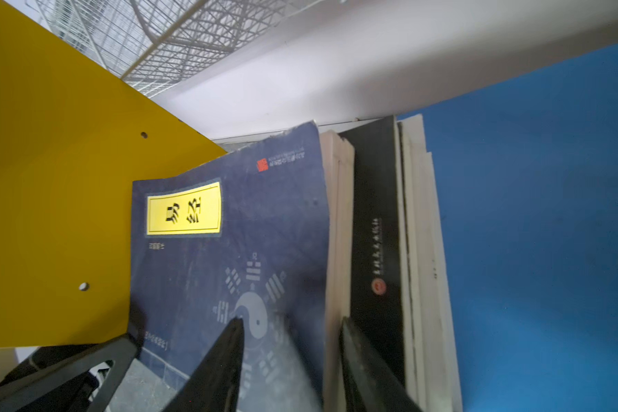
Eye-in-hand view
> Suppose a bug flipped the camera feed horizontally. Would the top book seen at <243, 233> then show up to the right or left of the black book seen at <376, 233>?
right
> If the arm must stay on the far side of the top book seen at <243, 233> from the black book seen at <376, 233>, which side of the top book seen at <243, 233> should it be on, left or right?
left
